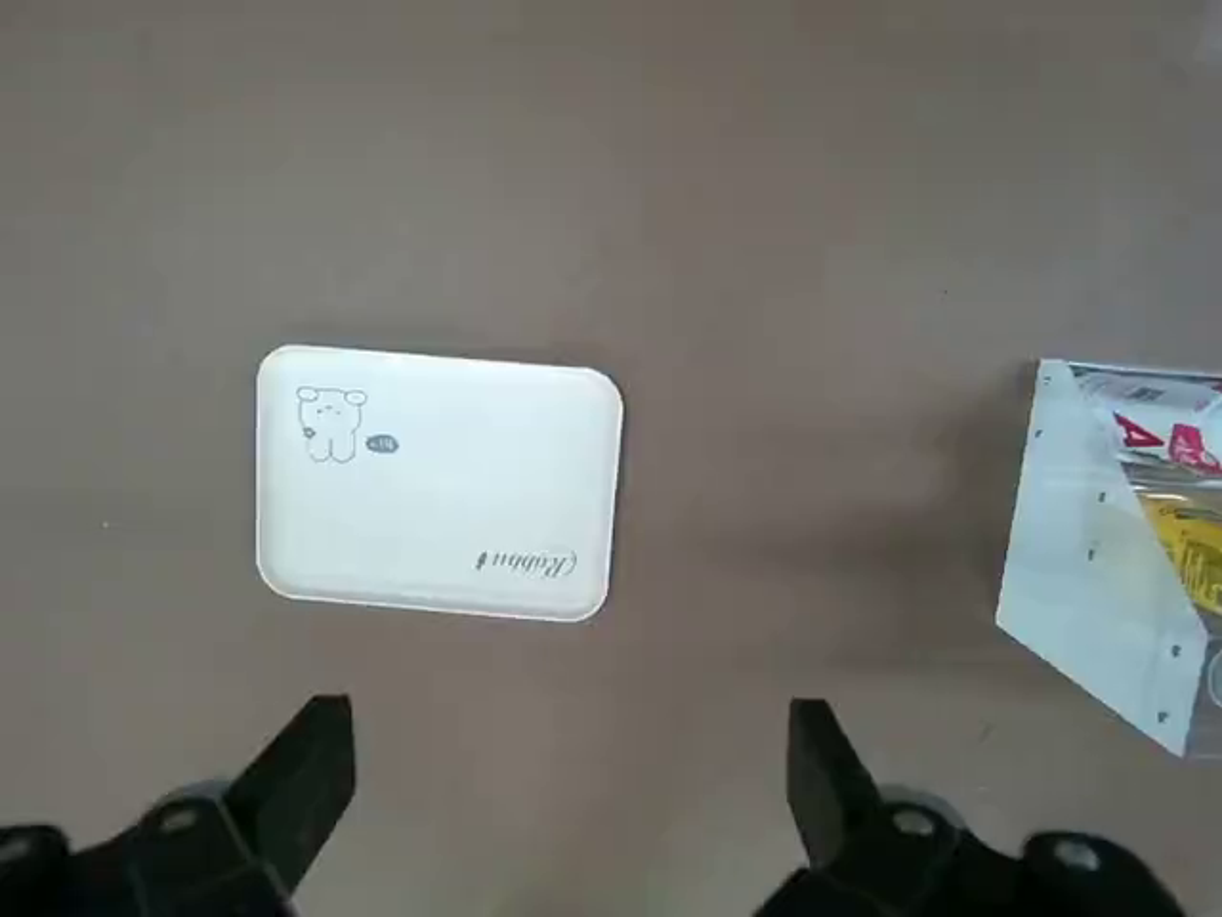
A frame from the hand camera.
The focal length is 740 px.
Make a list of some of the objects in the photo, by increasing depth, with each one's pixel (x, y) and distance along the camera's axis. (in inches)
snack package: [1169, 419]; 19.4 in
white rectangular tray: [1089, 587]; 21.1 in
white rectangular tray: [384, 478]; 25.2 in

